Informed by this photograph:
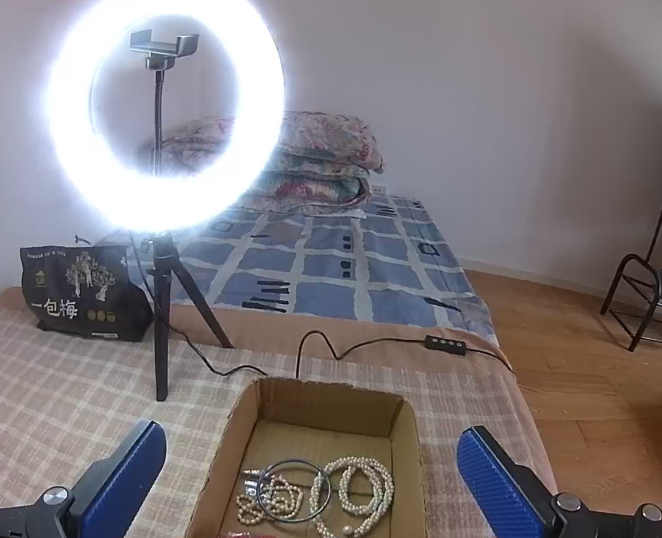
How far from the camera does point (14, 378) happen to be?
13.49 inches

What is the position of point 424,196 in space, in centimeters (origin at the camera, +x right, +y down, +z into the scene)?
(42.7, -33.8, 155.4)

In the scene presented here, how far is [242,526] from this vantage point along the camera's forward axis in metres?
0.244

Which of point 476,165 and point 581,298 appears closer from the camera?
point 476,165

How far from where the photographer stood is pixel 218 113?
140.3cm

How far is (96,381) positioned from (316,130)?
0.872 m

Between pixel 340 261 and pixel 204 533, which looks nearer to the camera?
pixel 204 533

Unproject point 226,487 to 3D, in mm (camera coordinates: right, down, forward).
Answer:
(-93, 195, 263)

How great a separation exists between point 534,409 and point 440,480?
0.744 metres

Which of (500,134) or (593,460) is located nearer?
(593,460)

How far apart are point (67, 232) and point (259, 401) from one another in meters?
0.750

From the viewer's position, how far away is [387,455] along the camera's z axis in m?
0.336

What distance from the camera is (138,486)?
0.249 feet

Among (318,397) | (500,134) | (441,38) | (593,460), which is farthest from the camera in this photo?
(500,134)

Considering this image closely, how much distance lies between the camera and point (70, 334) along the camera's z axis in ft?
1.498

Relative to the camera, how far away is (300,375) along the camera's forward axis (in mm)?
441

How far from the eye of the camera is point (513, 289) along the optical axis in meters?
1.549

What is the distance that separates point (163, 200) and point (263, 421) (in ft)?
0.866

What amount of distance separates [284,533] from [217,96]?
1.568 meters

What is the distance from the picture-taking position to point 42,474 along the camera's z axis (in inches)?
9.28

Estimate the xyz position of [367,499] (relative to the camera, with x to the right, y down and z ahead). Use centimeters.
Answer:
(3.9, 21.8, 28.4)

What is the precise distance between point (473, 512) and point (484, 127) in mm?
1524

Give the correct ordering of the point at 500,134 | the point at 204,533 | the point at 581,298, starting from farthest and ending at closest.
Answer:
the point at 581,298 > the point at 500,134 > the point at 204,533
